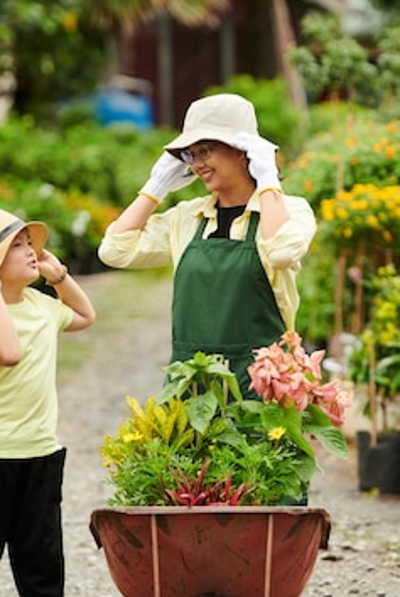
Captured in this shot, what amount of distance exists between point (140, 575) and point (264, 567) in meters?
0.32

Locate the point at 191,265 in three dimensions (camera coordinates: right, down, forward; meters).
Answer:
(-0.02, -0.09, 7.41)

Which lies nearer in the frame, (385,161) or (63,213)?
(385,161)

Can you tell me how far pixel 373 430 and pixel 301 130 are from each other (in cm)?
1285

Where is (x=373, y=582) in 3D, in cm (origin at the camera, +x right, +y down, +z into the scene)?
(70, 114, 1047)

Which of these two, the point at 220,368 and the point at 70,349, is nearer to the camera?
the point at 220,368

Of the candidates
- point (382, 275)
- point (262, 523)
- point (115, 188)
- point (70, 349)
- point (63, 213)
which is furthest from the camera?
point (115, 188)

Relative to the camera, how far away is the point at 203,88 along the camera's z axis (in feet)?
183

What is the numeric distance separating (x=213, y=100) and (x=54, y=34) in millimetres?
29770

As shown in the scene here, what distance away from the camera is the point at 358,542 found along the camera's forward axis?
37.7 ft

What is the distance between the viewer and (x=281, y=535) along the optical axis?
664cm

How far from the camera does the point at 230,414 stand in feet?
23.1

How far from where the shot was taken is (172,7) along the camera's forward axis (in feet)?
128

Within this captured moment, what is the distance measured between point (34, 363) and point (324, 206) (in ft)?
22.5

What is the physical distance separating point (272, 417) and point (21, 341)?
0.99m

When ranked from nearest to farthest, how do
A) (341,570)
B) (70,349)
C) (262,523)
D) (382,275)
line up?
(262,523), (341,570), (382,275), (70,349)

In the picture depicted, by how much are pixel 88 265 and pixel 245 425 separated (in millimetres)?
22685

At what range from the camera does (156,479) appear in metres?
6.90

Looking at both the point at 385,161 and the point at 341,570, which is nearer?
the point at 341,570

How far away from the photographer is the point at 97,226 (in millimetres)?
28875

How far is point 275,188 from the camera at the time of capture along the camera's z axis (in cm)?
720

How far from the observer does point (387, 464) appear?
514 inches

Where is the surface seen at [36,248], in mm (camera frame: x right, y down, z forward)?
(-487, -148, 7775)
